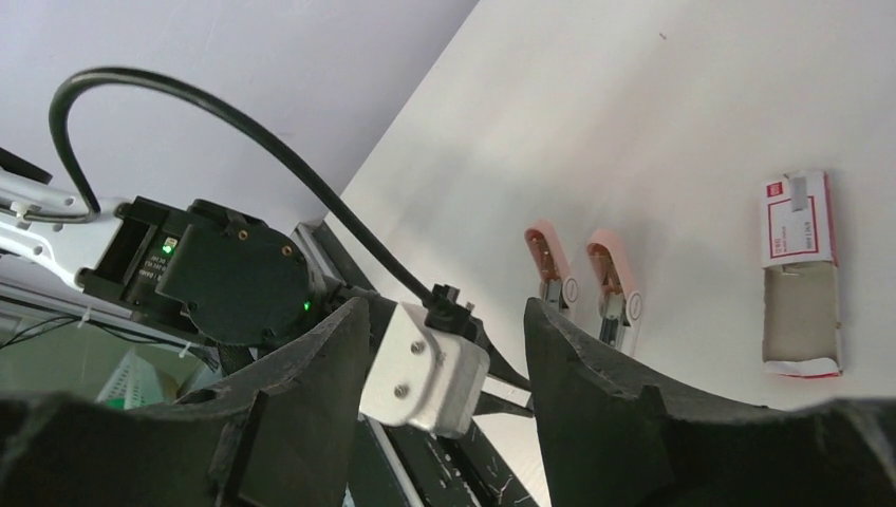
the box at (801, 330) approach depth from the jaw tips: 5.8 cm
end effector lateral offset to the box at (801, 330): 22.1 cm right
